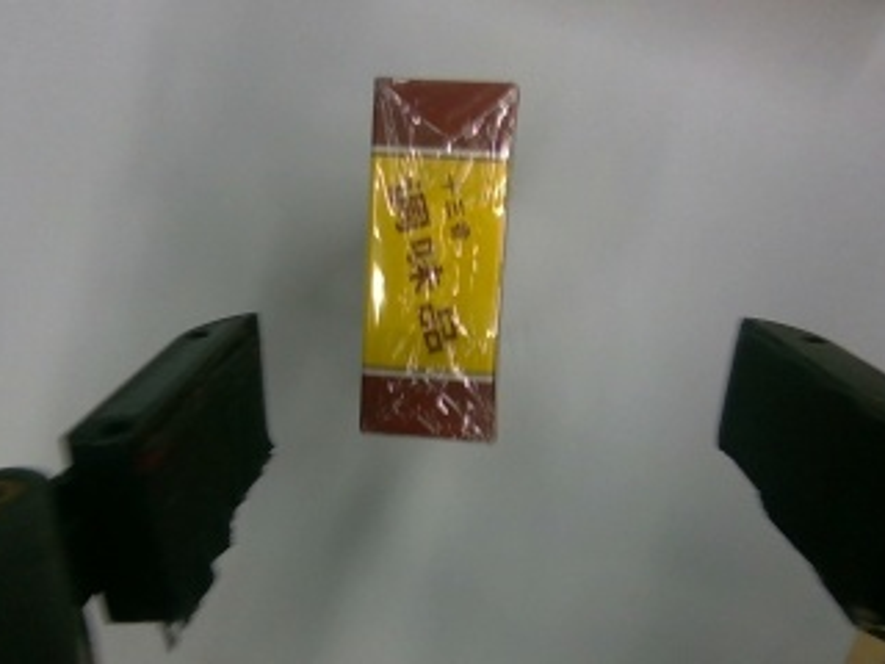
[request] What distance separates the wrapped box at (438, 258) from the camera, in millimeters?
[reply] Its depth is about 97 millimeters.
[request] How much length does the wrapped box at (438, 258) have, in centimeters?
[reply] I'd put the wrapped box at (438, 258) at 5.7 centimeters.
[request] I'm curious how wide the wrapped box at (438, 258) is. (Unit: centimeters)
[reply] Just about 2.2 centimeters.
